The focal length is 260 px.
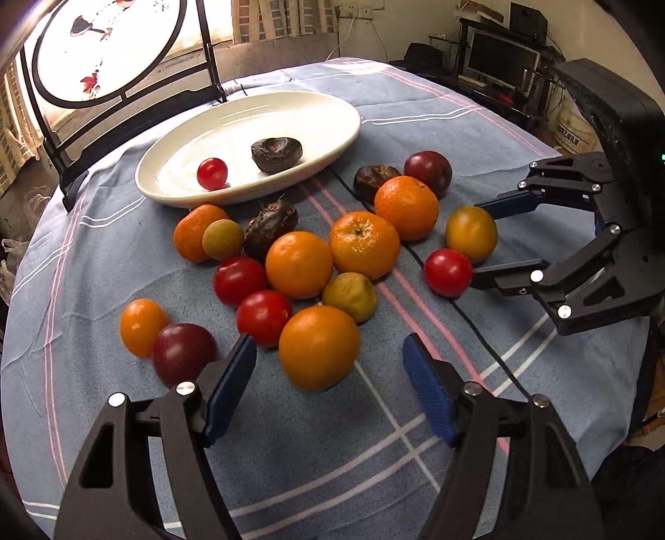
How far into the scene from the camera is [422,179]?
18.3cm

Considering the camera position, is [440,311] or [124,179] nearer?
[440,311]

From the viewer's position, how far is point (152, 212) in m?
0.20

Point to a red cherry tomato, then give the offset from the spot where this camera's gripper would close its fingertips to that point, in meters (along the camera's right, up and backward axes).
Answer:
(212, 173), offset (-0.099, 0.120, -0.060)

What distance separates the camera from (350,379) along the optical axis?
0.399 ft

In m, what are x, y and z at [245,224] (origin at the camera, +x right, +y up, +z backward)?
(-0.066, 0.039, -0.192)

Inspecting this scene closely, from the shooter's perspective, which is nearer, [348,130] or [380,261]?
[380,261]

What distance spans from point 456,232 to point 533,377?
10.6 centimetres

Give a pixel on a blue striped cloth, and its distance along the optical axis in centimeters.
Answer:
[374,436], 10.3 centimeters

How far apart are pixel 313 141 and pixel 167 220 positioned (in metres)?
0.17

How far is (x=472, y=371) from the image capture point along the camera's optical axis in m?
0.12

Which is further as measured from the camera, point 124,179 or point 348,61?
point 348,61

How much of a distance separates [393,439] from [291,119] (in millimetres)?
353

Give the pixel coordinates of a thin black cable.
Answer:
(478, 328)

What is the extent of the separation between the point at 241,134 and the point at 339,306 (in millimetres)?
272

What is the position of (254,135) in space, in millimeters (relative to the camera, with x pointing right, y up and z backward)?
(-92, 171, -274)

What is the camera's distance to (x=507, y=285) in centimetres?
12.0

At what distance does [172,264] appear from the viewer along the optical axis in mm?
168

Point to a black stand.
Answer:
(104, 46)

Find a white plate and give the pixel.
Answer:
(333,137)

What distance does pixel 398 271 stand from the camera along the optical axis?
0.16 meters

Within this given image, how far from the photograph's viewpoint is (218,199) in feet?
0.55

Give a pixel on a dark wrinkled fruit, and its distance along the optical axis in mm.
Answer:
(277, 154), 201 mm
